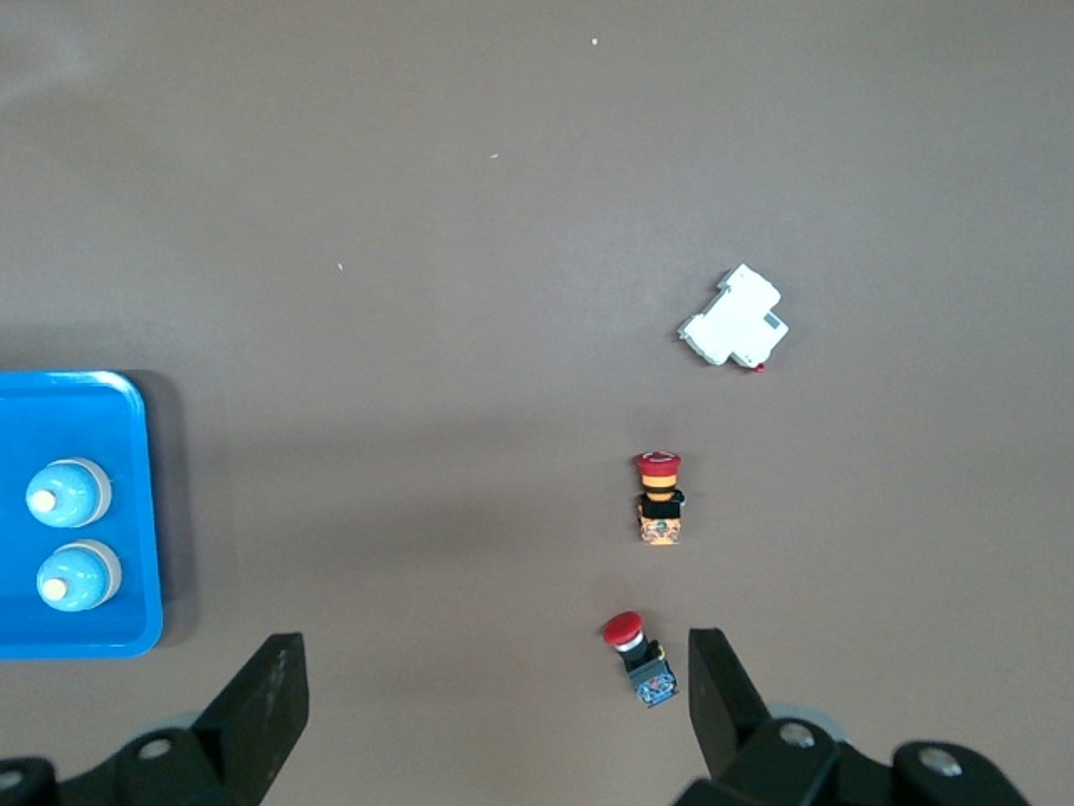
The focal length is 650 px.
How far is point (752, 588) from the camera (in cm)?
59.6
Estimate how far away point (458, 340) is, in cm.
58.2
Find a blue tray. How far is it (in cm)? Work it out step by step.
Position in the image: (57, 415)
Opposite edges: (81, 371), (81, 657)
Apparent size = 657 - 371 = 286 px
Real size: about 26.3 cm
Distance = focal length * real size / apparent size = 650 * 26.3 / 286 = 59.8 cm
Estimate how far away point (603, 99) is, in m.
0.557
